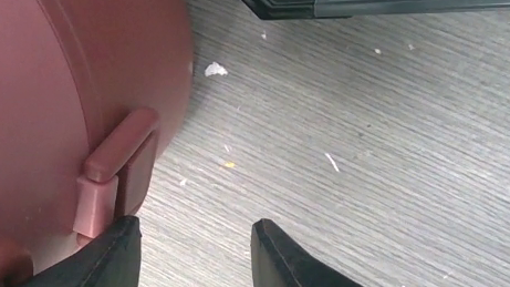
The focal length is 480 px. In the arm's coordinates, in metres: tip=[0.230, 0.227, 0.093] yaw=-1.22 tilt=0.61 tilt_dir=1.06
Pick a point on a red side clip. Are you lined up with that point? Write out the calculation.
Red side clip: pixel (118, 164)
Going straight down, the gripper lands at: (267, 141)
Offset right in the image ≈ -0.014 m
Offset up in the image ≈ 0.026 m (measured parallel to the ground, though from here the point appears below the landing spot)
Image right, in the arm's axes = (cos(yaw), sin(yaw)) = (cos(-1.22), sin(-1.22)) = (0.344, -0.939)
Image up, in the arm's axes = (-sin(yaw), cos(yaw)) = (0.939, 0.344)
Move = offset right * image right + offset up * image up = -0.014 * (0.344, -0.939) + 0.026 * (0.939, 0.344) = (0.020, 0.022) m
Target = tip + move = (0.230, 0.227) + (0.020, 0.022) = (0.250, 0.249) m
Length of the move = sqrt(0.020^2 + 0.022^2) = 0.030 m
Lined up (within 0.02 m)? 0.030 >= 0.02, so no
